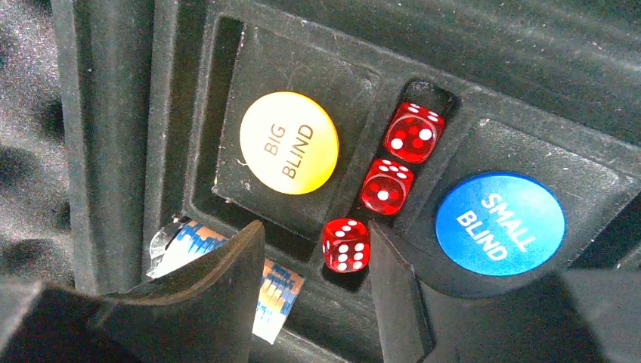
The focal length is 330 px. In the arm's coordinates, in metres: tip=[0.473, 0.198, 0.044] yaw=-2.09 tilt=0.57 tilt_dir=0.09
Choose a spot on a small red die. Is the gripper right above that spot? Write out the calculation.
Small red die: pixel (345, 236)
Where the gripper would land: (322, 218)
Error right in the picture ~ 0.014 m
Error up in the picture ~ 0.001 m
Picture right, in the arm's axes = (cos(yaw), sin(yaw)) = (cos(-2.09), sin(-2.09)) = (-0.496, -0.868)
Picture up, in the arm's axes = (-sin(yaw), cos(yaw)) = (0.868, -0.496)
Move = error right * picture right + error up * picture up = 0.014 * (-0.496, -0.868) + 0.001 * (0.868, -0.496) = (-0.006, -0.013) m
Goal = tip + move = (0.473, 0.198) + (-0.006, -0.013) = (0.467, 0.185) m
Length of the move = sqrt((-0.006)**2 + (-0.013)**2) = 0.014 m
Lined up (within 0.02 m)? 0.014 < 0.02, so yes
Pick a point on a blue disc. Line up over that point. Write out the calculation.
Blue disc: pixel (500, 215)
Where the gripper would land: (322, 218)
Error right in the picture ~ 0.075 m
Error up in the picture ~ 0.013 m
Picture right, in the arm's axes = (cos(yaw), sin(yaw)) = (cos(-2.09), sin(-2.09)) = (-0.496, -0.868)
Picture up, in the arm's axes = (-sin(yaw), cos(yaw)) = (0.868, -0.496)
Move = error right * picture right + error up * picture up = 0.075 * (-0.496, -0.868) + 0.013 * (0.868, -0.496) = (-0.026, -0.072) m
Goal = tip + move = (0.473, 0.198) + (-0.026, -0.072) = (0.447, 0.126) m
Length of the move = sqrt((-0.026)**2 + (-0.072)**2) = 0.077 m
Already lined up (within 0.02 m)? 0.077 >= 0.02, so no
